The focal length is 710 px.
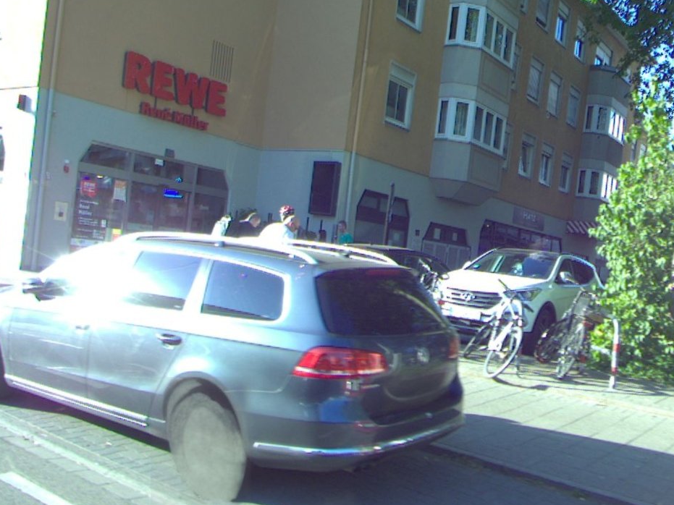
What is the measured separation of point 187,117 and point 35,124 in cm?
380

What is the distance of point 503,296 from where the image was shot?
10.3 metres

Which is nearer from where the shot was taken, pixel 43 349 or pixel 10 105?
pixel 43 349

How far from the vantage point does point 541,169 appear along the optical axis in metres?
28.6

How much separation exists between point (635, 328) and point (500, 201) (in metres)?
16.8

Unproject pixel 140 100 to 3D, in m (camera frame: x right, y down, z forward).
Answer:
(-4.55, -3.40, 17.26)

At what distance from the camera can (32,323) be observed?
18.4ft

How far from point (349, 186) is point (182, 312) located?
564 inches

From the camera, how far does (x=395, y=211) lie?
20739 mm

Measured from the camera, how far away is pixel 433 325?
4.67 m

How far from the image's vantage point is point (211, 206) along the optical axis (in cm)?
2147

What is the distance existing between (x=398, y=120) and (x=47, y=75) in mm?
9602

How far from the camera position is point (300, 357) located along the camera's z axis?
413cm

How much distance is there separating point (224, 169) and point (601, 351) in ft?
43.2

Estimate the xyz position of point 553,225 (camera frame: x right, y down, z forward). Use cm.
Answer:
(919, -112, 2967)

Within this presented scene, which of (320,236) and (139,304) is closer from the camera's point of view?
(139,304)

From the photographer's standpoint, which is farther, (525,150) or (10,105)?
(525,150)

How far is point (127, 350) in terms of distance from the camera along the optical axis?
4.82 meters

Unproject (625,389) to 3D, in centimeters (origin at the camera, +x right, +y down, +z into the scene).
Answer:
(332, 152, 792)

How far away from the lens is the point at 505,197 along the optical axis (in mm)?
25875

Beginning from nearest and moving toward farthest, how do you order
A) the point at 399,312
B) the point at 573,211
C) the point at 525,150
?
the point at 399,312 → the point at 525,150 → the point at 573,211

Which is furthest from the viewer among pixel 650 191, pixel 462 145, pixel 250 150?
pixel 462 145

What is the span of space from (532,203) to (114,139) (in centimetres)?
1682
